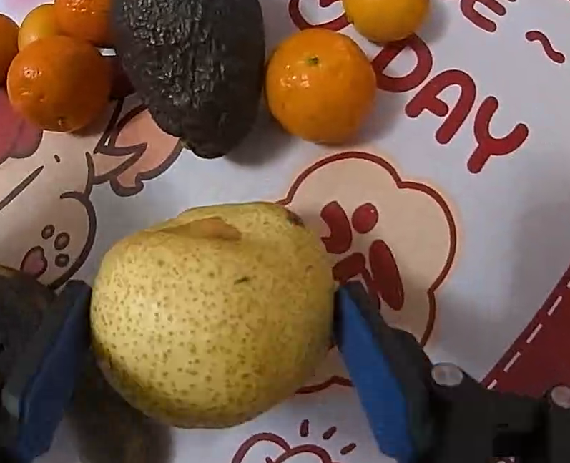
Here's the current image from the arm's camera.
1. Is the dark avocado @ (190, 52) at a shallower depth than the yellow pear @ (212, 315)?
no
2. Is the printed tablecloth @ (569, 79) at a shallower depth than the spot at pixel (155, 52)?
no
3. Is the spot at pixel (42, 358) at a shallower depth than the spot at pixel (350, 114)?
yes
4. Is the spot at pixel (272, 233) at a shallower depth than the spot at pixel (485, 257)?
yes
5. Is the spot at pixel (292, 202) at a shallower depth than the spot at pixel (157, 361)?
no
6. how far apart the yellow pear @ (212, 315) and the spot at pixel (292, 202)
7.9 cm
